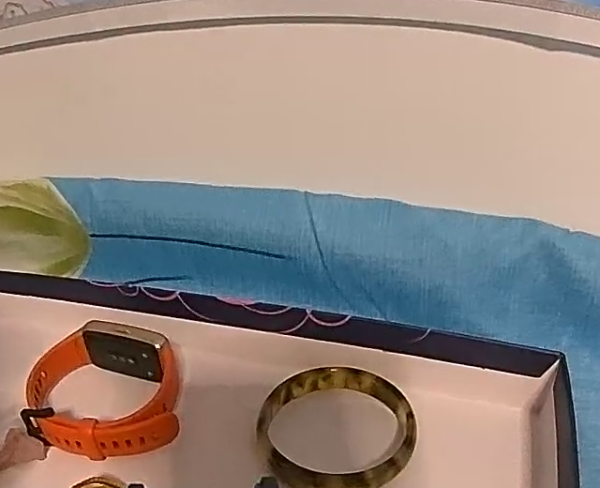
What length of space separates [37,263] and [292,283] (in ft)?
0.59

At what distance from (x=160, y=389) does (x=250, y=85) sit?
0.17 m

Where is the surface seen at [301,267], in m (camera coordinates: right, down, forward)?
(0.001, 0.012, 0.301)

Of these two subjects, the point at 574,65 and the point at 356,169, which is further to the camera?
the point at 356,169

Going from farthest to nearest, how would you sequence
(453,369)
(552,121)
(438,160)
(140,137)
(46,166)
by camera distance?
(46,166)
(140,137)
(438,160)
(552,121)
(453,369)

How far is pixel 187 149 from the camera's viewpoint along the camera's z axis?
32.3cm

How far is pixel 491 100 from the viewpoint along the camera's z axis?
0.26 m

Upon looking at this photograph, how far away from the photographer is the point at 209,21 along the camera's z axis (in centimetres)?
28.4

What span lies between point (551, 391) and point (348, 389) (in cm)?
8.5

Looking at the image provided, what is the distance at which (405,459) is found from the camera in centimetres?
19.6

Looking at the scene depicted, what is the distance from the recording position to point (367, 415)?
222 millimetres

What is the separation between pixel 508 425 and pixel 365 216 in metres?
0.13

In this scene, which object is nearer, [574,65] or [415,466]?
[415,466]

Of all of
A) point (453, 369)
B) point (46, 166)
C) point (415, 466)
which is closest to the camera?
point (415, 466)

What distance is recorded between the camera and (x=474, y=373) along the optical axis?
0.22m

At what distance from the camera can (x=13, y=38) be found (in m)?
0.32

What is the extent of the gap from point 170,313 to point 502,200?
0.17 metres

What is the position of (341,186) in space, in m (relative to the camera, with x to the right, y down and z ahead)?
(0.023, -0.031, 0.306)

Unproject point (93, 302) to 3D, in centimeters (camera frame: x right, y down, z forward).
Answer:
(-10.1, 2.7, 26.7)

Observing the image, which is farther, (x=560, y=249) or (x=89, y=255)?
(x=89, y=255)

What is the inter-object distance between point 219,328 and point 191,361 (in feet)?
0.06

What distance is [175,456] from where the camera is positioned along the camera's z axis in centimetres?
20.4

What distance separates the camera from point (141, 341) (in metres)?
0.23
